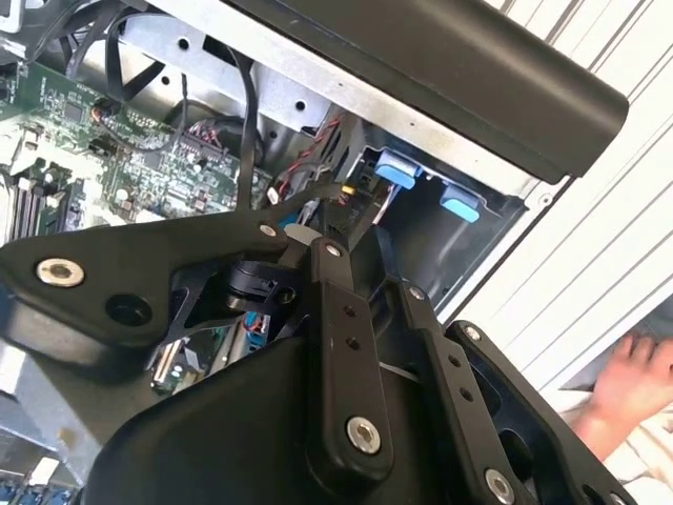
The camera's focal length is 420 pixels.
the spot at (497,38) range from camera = 13 cm.
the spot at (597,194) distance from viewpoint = 34 cm.
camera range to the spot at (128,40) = 19 cm.
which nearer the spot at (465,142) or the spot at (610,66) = The spot at (465,142).
